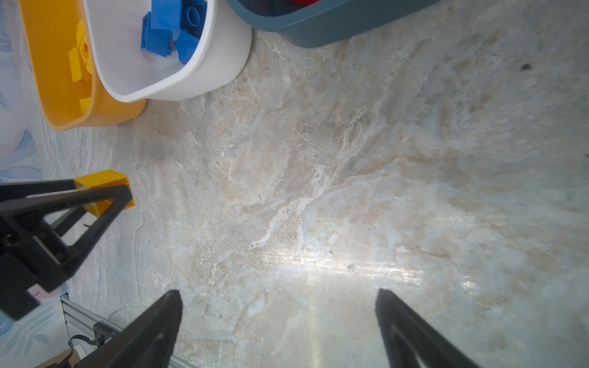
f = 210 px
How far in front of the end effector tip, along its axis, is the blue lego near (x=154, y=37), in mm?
185 millimetres from the fingertips.

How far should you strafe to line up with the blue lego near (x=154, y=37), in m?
0.120 metres to the left, more or less.

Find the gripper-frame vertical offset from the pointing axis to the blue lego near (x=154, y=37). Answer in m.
You'd move 0.117 metres up.

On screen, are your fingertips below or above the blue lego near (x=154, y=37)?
The fingertips appear below the blue lego near (x=154, y=37) in the image.

